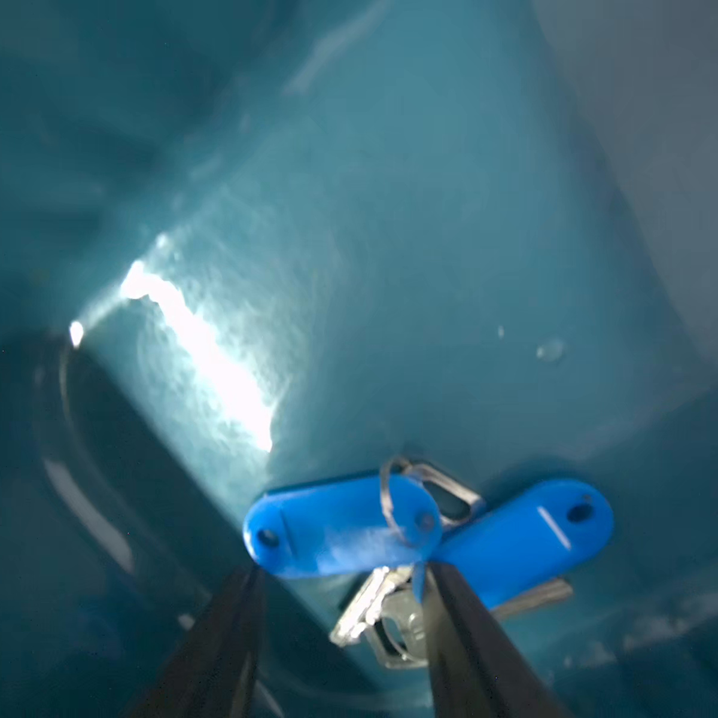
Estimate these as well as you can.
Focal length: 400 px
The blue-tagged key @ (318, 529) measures 2 cm across.
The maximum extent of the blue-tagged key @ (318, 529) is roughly 5 cm.
